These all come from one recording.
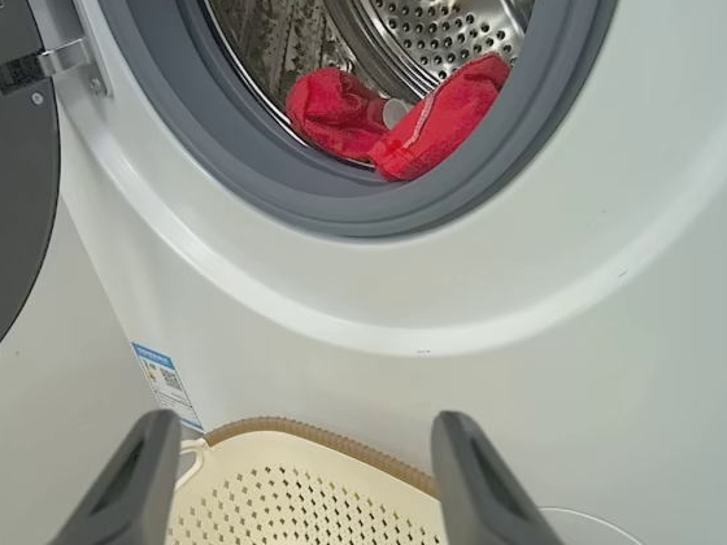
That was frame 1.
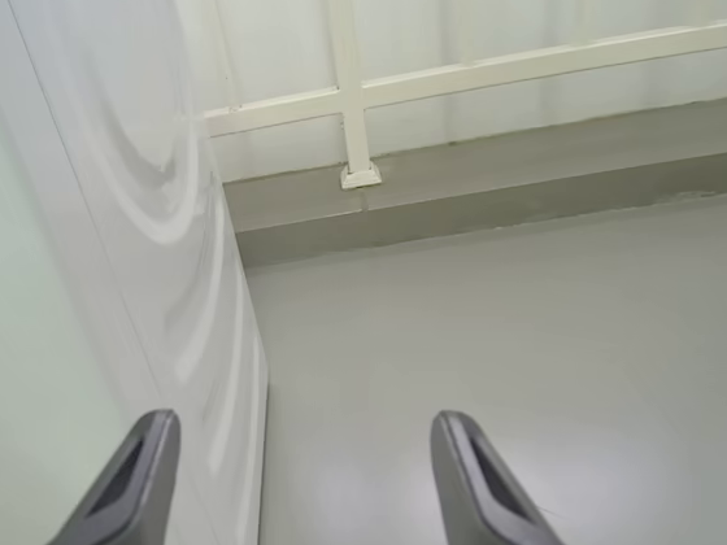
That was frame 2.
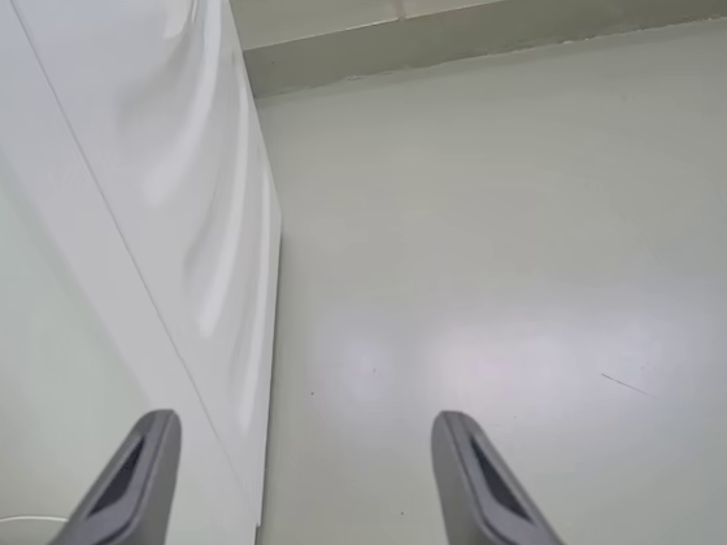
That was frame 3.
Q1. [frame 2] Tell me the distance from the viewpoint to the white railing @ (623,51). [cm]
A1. 111.6

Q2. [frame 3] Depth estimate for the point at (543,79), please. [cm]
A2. 84.6

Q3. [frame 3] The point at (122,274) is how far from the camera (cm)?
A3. 25.6

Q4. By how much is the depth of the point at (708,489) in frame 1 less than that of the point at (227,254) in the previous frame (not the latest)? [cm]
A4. 30.5

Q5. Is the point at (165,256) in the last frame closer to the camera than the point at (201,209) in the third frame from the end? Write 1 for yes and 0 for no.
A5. 1

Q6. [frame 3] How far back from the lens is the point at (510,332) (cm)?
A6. 55.2

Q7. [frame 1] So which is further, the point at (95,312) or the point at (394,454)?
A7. point at (95,312)

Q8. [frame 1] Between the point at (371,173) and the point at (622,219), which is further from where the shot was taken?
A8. point at (371,173)

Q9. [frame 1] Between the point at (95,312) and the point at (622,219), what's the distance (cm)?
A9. 82.8

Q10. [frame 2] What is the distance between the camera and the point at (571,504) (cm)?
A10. 61.3

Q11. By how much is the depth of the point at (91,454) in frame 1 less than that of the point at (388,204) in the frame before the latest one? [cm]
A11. 37.8

